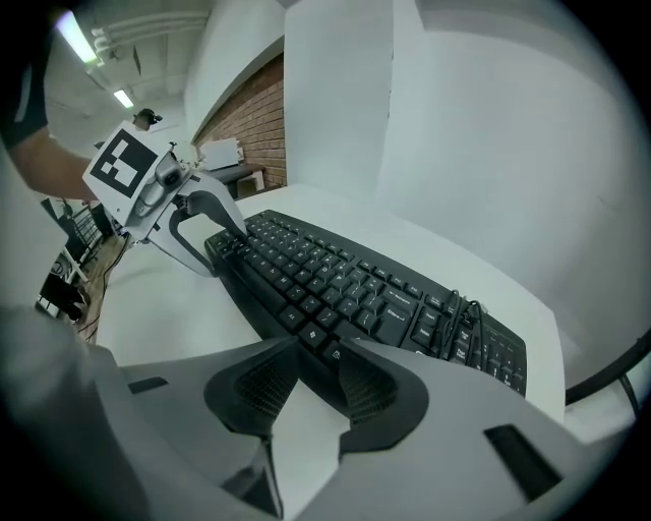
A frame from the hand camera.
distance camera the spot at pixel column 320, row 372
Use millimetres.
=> 111 millimetres.
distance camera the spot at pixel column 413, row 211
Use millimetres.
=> 306 millimetres.
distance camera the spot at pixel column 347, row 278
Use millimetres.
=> 152 millimetres.
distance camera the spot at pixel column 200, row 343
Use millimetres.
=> 124 millimetres.
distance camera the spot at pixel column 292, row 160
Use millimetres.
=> 509 millimetres.
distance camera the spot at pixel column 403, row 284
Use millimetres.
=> 145 millimetres.
